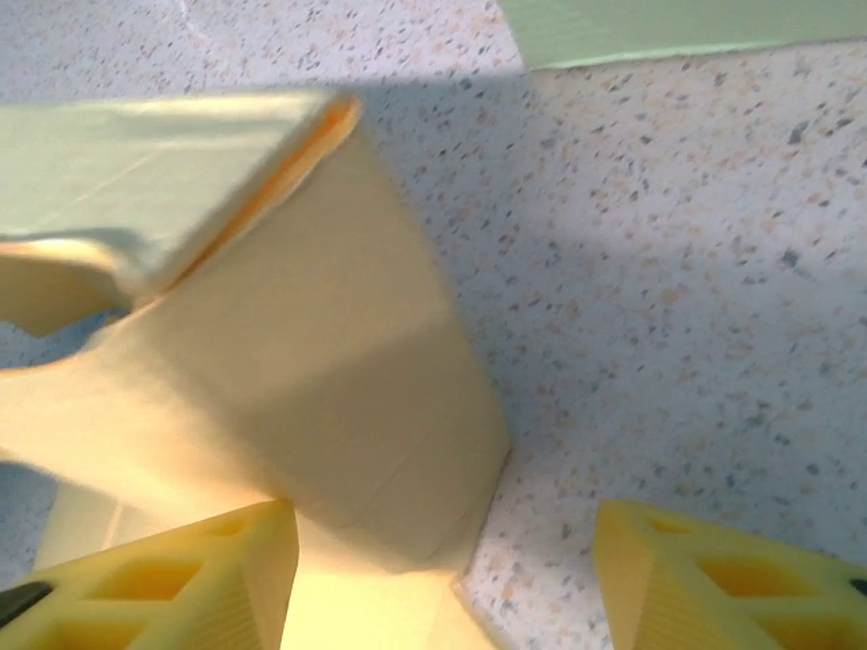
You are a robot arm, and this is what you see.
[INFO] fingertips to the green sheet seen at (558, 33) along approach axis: 10.0 centimetres
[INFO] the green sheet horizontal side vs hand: Right
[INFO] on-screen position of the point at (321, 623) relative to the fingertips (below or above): Below
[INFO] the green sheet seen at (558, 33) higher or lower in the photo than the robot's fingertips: Higher
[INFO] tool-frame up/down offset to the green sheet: Up: 8.2 centimetres
